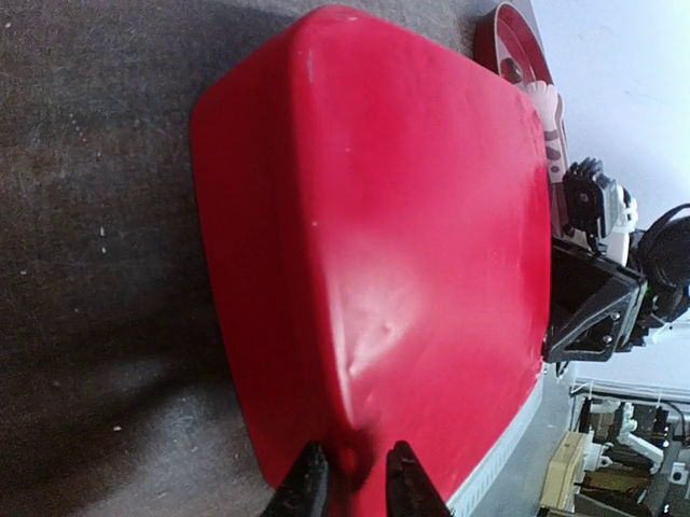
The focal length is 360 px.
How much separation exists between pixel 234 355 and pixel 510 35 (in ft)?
1.594

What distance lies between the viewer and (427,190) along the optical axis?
10.1 centimetres

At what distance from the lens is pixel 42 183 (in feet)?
0.256

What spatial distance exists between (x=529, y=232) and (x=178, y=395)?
0.175 metres

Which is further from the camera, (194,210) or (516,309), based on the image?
(516,309)

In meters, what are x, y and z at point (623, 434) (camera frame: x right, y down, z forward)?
(0.943, 0.579, 0.939)

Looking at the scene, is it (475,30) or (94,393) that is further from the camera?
(475,30)

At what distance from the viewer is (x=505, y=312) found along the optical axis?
0.151 metres

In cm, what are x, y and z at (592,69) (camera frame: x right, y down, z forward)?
(47.0, -39.6, 53.6)

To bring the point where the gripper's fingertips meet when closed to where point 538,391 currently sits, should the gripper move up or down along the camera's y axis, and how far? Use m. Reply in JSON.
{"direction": "down", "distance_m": 0.118}

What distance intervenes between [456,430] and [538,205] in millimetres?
127

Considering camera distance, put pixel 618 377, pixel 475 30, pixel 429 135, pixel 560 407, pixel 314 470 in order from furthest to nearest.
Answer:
pixel 618 377 → pixel 560 407 → pixel 475 30 → pixel 429 135 → pixel 314 470

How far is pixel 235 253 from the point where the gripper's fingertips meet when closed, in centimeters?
6.7

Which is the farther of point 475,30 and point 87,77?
point 475,30

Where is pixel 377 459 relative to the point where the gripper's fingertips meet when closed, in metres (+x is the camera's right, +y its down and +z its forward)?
(0.005, 0.000, -0.001)

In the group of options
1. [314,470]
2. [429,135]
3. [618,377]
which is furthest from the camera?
[618,377]

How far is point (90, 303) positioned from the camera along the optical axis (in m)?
0.091

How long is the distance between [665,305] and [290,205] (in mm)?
385

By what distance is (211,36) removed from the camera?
0.115 metres

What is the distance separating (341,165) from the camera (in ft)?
0.255

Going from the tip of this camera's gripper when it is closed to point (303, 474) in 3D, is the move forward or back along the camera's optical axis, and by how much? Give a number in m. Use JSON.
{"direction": "back", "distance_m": 0.020}

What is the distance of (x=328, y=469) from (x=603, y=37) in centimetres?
82.8

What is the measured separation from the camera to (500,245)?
0.469 ft

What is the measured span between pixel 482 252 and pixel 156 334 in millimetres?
119

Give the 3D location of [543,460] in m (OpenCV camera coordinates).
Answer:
(0.349, 0.352, 0.543)

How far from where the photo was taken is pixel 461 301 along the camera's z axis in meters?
0.120

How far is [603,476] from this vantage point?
2518 millimetres
